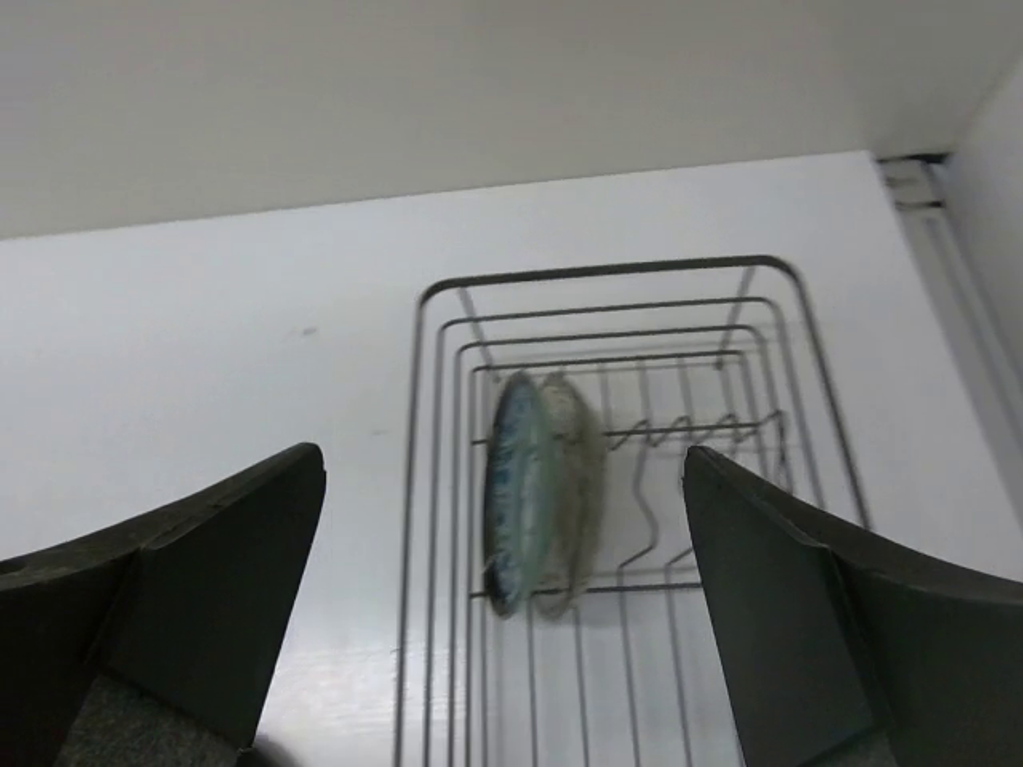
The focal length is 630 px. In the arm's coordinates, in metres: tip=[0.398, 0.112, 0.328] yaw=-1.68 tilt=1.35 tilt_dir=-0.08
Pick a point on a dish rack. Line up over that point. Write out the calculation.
Dish rack: at (700, 350)
Where the gripper would land: (564, 597)
Gap right in the picture: about 0.108 m
Gap up in the picture: about 0.202 m
Picture right, in the arm's axes = (cos(yaw), sin(yaw)) = (cos(-1.68), sin(-1.68)) = (-0.109, -0.994)
Picture up, in the arm's axes = (-sin(yaw), cos(yaw)) = (0.994, -0.109)
Move = gap right * picture right + gap up * picture up = 0.108 * (-0.109, -0.994) + 0.202 * (0.994, -0.109) = (0.189, -0.129) m
New position = tip + move = (0.398, 0.112) + (0.189, -0.129) = (0.587, -0.017) m
Length of the move = sqrt(0.189^2 + (-0.129)^2) = 0.229 m
Lined up before moving (within 0.02 m)? 0.229 >= 0.02, so no
